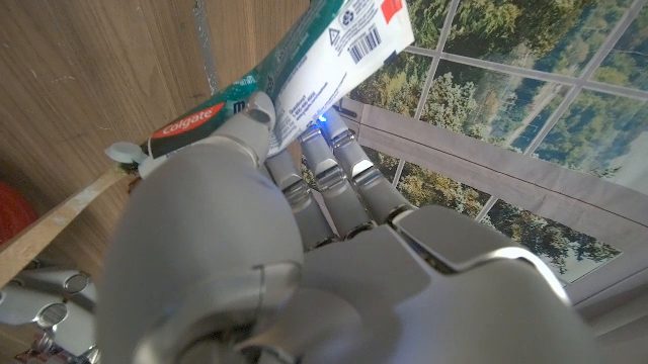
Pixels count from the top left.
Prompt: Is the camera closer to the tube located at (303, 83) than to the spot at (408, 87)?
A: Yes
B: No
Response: A

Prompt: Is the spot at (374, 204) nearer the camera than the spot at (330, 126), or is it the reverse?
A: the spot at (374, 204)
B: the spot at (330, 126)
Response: A

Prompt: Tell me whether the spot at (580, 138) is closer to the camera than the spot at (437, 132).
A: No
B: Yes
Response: B

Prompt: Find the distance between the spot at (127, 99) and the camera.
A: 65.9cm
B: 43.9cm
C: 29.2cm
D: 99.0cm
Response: C

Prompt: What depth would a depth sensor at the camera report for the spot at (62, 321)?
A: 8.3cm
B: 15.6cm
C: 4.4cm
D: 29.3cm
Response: B

